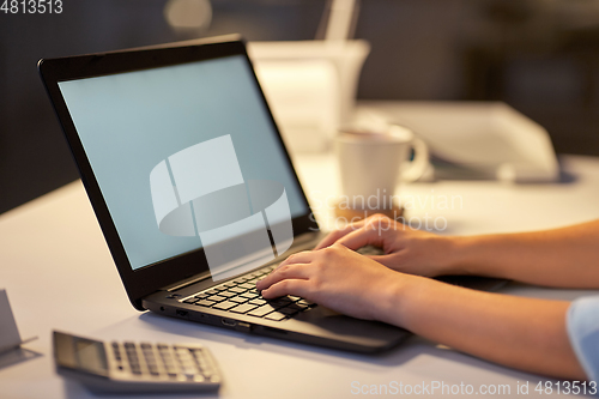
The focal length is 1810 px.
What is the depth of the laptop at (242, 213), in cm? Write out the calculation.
Edges: (39, 62), (405, 338)
Real size ≈ 36.3 cm
Size in the image = √((405 - 39)² + (338 - 62)²) = 458 px
Depth = focal length × real size / size in the image = 1810 × 36.3 / 458 = 143.5 cm
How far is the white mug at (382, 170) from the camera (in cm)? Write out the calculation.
Edges: (338, 162), (428, 162)
Real size ≈ 8.1 cm
Size in the image = 428 - 338 = 90 px
Depth = focal length × real size / size in the image = 1810 × 8.1 / 90 = 162.9 cm
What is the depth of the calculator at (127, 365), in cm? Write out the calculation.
Edges: (54, 358), (221, 376)
Real size ≈ 12.1 cm
Size in the image = √((221 - 54)² + (376 - 358)²) = 168 px
Depth = focal length × real size / size in the image = 1810 × 12.1 / 168 = 130.4 cm
